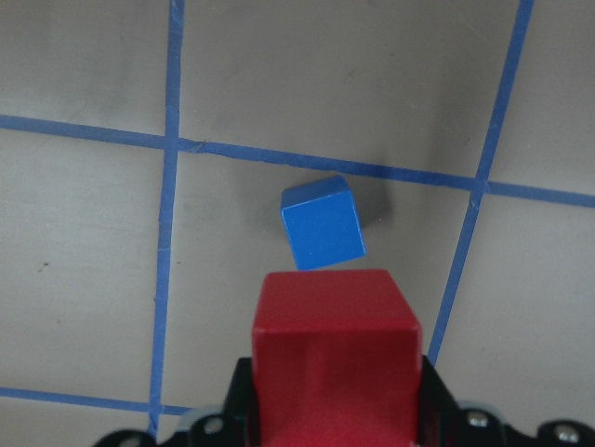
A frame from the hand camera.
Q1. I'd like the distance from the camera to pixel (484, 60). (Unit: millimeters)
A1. 308 mm from the camera.

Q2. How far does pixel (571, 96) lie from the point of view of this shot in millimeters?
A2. It's 317 mm away.

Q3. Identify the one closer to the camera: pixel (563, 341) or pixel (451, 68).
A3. The closer one is pixel (451, 68).

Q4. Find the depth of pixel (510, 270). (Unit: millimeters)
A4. Depth: 358 mm.

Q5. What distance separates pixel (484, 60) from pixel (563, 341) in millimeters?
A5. About 253 mm apart.

